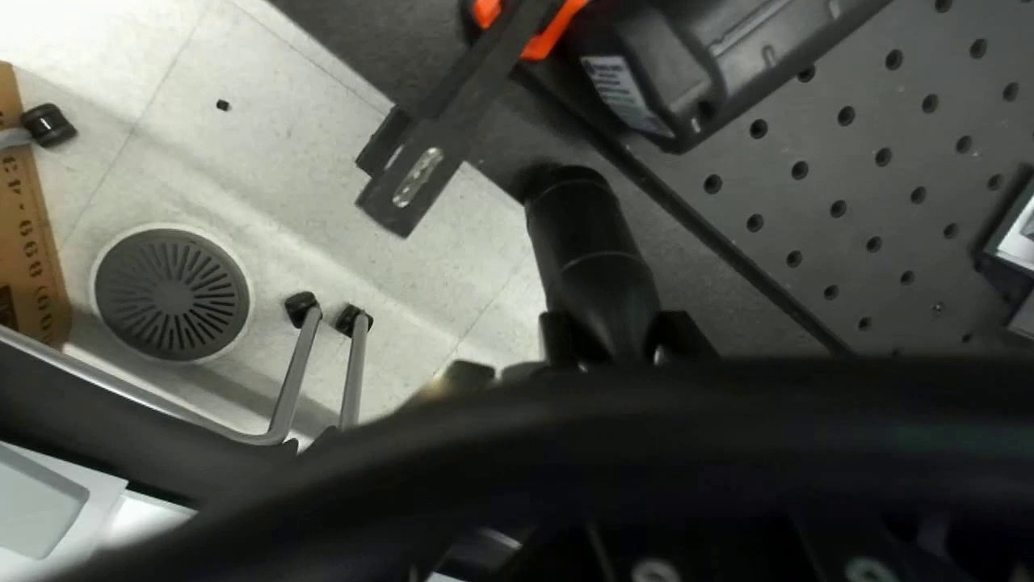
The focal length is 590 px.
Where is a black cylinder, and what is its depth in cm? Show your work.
Location: (594, 269)
Endpoints: (542, 280), (641, 254)
Apparent size = √((641 − 542)² + (280 − 254)²) = 102 px
Real size ≈ 3.0 cm
Depth = focal length × real size ÷ apparent size = 590 × 3.0 ÷ 102 = 17.4 cm
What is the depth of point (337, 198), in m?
0.960
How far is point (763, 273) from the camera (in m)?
0.244
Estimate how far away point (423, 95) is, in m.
0.197
